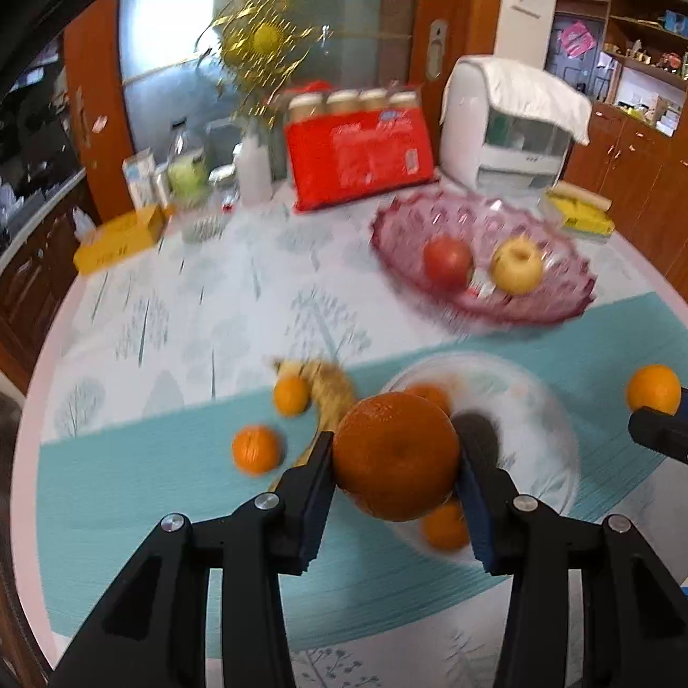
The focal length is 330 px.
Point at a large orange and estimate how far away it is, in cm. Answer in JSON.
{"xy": [397, 447], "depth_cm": 9.5}
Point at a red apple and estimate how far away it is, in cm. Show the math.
Location: (446, 259)
Edges: (423, 263), (473, 263)
Size in pixels = 473 - 423 = 50 px
Real size ≈ 5.6 cm
Distance from the camera = focal length × real size / size in pixels = 330 × 5.6 / 50 = 37.0 cm
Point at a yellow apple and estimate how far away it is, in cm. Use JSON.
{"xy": [517, 261], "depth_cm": 35.5}
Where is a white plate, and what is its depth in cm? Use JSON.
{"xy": [538, 445], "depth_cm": 27.4}
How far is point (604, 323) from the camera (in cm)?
38.7
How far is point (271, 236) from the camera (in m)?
0.449
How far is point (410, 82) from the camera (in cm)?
51.2
